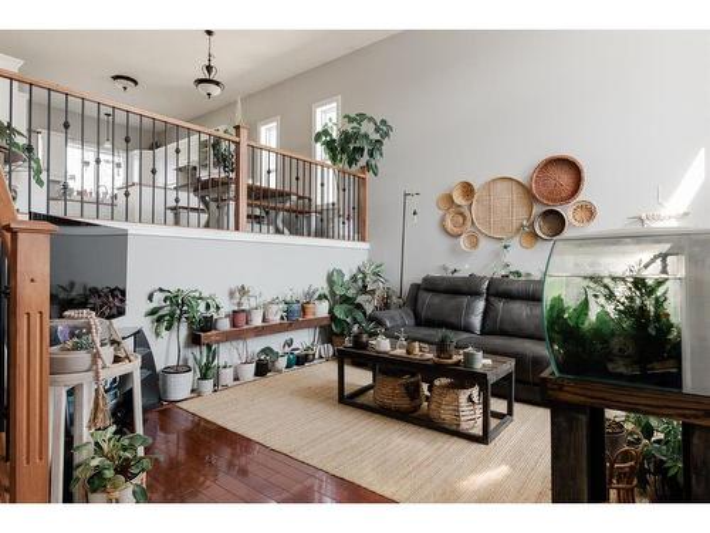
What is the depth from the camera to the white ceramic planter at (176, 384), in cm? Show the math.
Edges: (176, 366), (176, 402)
True size parallel to the image plane ≈ 29.5 cm
Apparent size = 402 − 366 = 36 px
Focal length ≈ 420 px
Depth = focal length × true size ÷ apparent size = 420 × 29.5 ÷ 36 = 344.2 cm
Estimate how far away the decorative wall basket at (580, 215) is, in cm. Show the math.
Edges: (567, 213), (597, 213)
True size parallel to the image plane ≈ 30.0 cm
Apparent size = 597 − 567 = 30 px
Depth = focal length × true size ÷ apparent size = 420 × 30.0 ÷ 30 = 420.0 cm
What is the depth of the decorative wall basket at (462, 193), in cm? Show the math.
Edges: (463, 180), (463, 206)
True size parallel to the image plane ≈ 30.0 cm
Apparent size = 206 − 180 = 26 px
Depth = focal length × true size ÷ apparent size = 420 × 30.0 ÷ 26 = 484.6 cm
